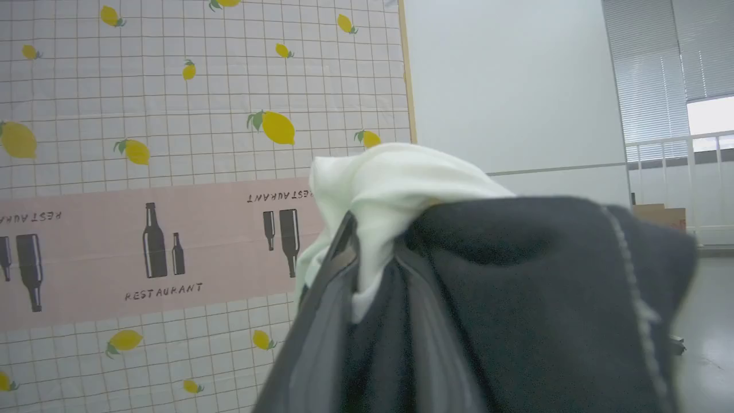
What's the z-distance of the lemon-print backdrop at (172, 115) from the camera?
~64.6 centimetres
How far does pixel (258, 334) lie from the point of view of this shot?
~67.9 centimetres
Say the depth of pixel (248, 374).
~66.9 centimetres
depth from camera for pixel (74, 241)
~55.4 centimetres
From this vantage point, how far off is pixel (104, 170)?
~59.5 centimetres
